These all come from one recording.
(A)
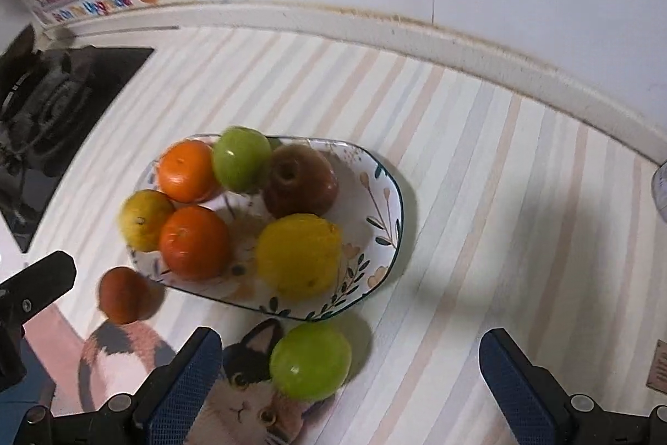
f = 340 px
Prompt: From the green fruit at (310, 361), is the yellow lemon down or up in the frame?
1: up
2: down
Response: 1: up

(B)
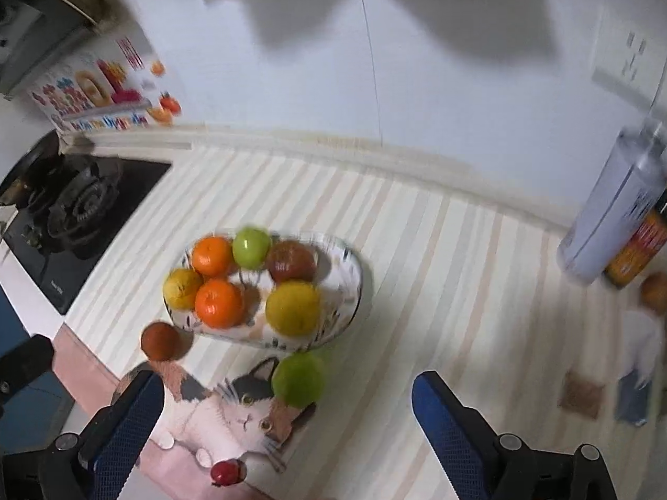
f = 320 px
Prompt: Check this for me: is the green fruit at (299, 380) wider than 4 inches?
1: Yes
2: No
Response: 2: No

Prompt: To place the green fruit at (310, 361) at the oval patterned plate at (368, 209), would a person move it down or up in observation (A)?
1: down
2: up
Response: 2: up

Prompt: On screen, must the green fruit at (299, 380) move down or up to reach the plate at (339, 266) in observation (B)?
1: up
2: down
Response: 1: up

